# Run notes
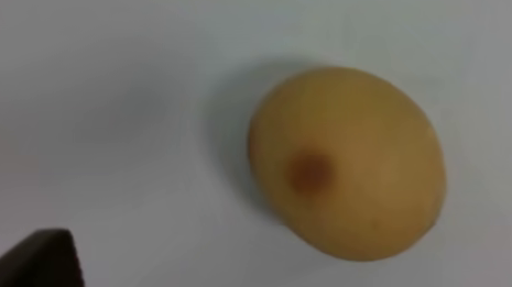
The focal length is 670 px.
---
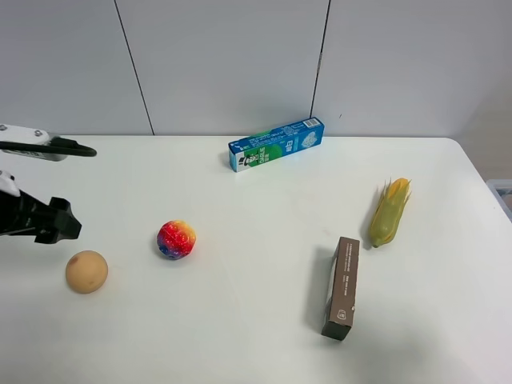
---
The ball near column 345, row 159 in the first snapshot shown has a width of 7.8 cm.
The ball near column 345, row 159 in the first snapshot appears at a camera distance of 23.3 cm.
